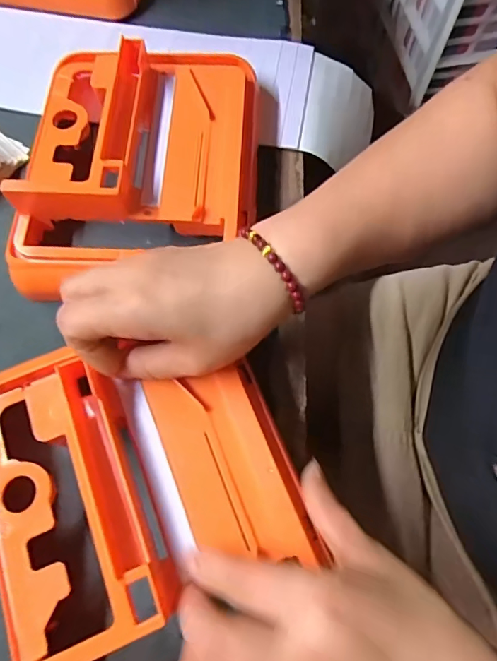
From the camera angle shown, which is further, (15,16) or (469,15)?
(469,15)

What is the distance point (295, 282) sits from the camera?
0.24 metres

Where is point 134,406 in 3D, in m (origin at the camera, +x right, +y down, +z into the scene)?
(-0.069, 0.046, 0.279)

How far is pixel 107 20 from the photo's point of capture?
1.428 ft

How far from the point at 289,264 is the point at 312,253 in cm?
1.3

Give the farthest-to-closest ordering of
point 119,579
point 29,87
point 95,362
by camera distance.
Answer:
1. point 29,87
2. point 95,362
3. point 119,579

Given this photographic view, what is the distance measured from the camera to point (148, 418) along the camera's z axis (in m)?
0.28

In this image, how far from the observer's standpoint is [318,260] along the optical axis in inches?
9.32

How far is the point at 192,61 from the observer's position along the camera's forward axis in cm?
36.8

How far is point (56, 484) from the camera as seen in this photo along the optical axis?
271mm

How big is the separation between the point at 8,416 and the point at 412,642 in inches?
9.62

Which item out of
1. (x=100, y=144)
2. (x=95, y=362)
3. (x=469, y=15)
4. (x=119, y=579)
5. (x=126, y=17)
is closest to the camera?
(x=119, y=579)

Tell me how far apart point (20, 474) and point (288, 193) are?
277 mm

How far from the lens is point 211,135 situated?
0.35m

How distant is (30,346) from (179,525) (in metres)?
0.17

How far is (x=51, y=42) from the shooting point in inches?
18.00

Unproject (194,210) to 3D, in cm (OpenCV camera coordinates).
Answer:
(-3.8, -8.6, 32.4)

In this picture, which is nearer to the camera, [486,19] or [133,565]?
[133,565]

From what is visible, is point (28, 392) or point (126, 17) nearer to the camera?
point (28, 392)

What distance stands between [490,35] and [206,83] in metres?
0.58

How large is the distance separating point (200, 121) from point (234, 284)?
0.19 metres

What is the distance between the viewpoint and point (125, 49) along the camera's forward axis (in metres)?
0.34

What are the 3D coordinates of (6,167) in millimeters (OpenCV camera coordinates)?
(-196, -133, 367)
